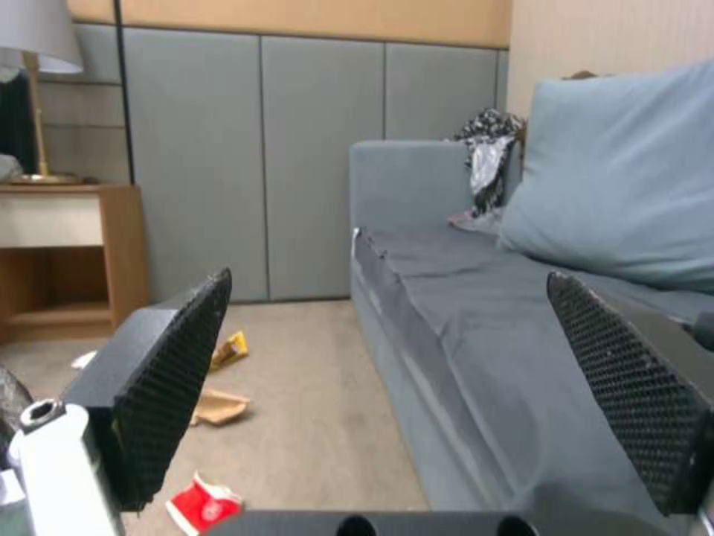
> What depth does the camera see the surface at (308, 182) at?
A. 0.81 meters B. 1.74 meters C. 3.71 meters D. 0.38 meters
B
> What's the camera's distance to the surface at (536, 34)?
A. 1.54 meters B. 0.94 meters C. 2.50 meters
A
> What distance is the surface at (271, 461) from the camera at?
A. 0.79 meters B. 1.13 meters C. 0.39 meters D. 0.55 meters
A
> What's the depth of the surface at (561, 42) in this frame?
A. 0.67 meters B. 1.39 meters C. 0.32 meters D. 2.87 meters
B
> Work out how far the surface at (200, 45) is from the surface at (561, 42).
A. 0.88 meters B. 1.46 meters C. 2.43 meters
B
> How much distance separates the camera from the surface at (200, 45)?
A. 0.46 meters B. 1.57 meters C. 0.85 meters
B
